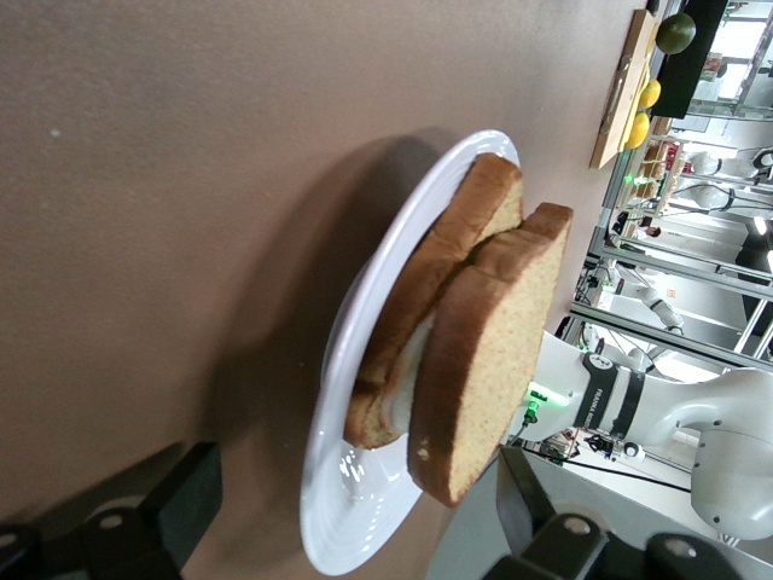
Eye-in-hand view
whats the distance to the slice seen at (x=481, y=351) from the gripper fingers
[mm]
It's 60mm.
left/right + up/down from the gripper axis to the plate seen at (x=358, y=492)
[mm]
The gripper should go 5mm left and 37mm down.
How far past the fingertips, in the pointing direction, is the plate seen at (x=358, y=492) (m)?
Approx. 0.056m.
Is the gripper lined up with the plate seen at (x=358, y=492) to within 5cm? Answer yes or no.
yes
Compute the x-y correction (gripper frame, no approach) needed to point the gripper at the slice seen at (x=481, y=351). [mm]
Move the gripper 43mm right and 42mm up.
